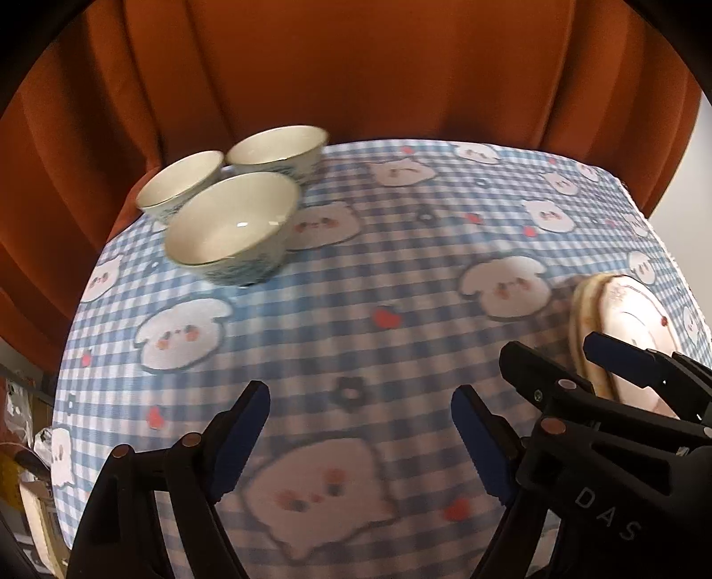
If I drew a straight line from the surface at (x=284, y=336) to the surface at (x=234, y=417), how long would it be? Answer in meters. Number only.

0.138

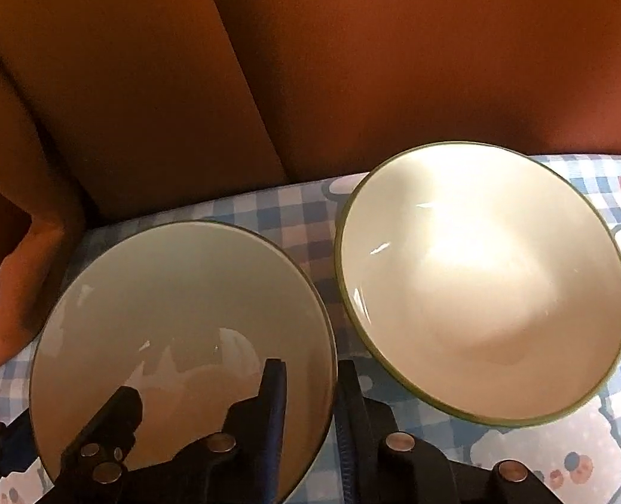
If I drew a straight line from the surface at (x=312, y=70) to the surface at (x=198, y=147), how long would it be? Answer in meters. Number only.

0.076

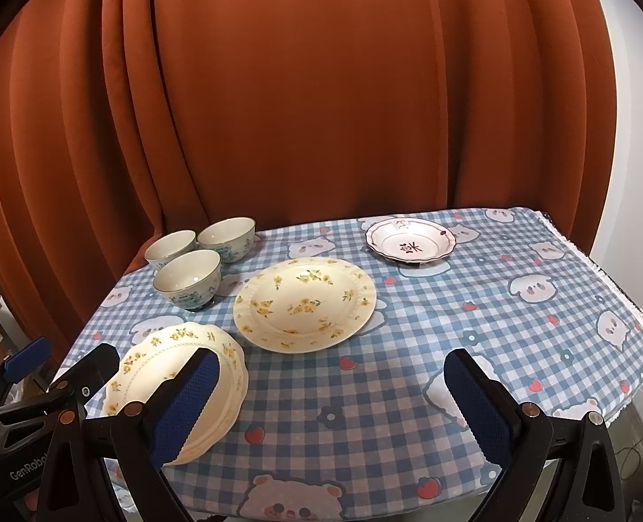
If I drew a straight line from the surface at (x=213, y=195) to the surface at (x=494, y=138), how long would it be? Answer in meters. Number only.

0.727

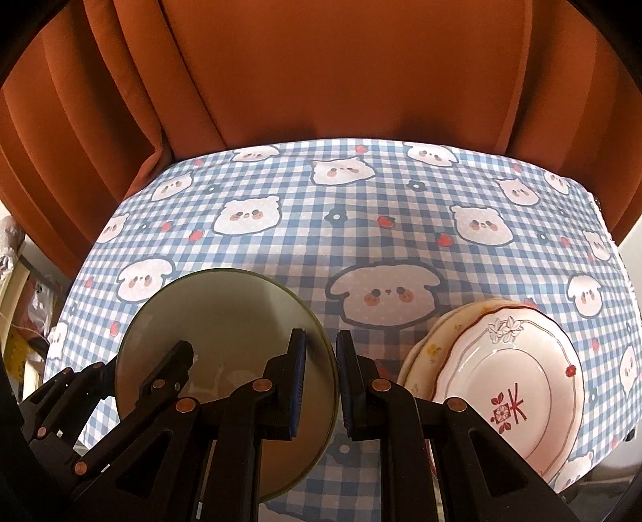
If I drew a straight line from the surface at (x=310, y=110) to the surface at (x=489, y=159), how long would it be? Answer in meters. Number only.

0.365

